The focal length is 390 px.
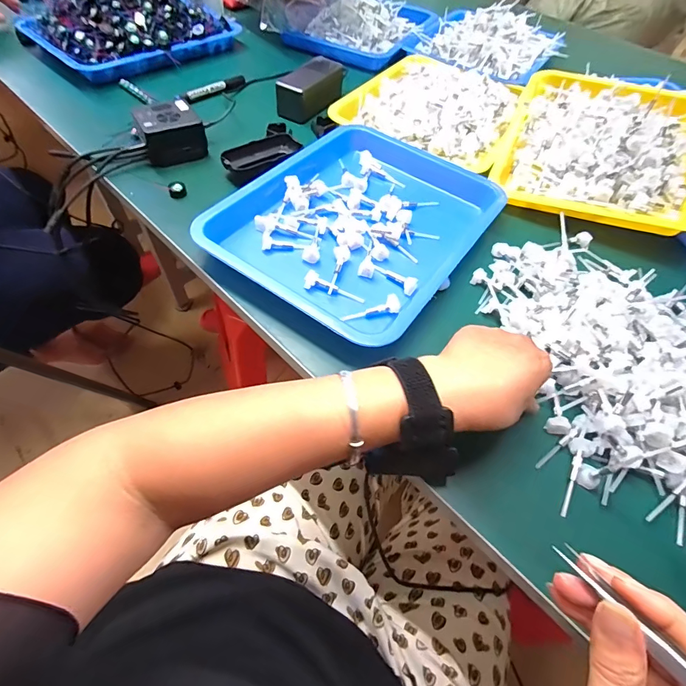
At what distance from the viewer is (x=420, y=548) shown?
51.8 centimetres

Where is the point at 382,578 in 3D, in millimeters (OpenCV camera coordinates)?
(50, 301, 494)

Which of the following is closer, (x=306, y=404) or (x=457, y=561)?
(x=306, y=404)

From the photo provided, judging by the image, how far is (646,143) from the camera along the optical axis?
0.499 metres

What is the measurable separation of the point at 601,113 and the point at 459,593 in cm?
63.7

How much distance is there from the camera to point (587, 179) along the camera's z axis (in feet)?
1.689

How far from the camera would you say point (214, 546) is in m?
0.448

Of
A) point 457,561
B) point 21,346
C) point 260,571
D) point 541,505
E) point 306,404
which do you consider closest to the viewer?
point 306,404

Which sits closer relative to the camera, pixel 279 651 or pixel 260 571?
pixel 279 651

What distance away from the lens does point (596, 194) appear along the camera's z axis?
0.512 m

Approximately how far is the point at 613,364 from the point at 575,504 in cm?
13.5

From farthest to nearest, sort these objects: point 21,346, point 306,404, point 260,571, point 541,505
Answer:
point 21,346 → point 260,571 → point 541,505 → point 306,404

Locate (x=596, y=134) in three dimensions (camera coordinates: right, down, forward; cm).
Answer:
(33.3, -27.5, 50.7)

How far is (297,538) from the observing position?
462 mm

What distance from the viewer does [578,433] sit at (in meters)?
0.337

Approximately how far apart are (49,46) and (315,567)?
36.19 inches

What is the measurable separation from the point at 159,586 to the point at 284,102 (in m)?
0.682

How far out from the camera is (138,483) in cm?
20.2

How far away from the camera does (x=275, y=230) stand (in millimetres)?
457

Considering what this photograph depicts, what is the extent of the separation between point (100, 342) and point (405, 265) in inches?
40.80

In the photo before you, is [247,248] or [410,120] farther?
[410,120]

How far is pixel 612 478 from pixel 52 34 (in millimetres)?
1025

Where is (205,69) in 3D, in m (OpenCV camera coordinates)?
(-0.276, -0.548, 0.773)
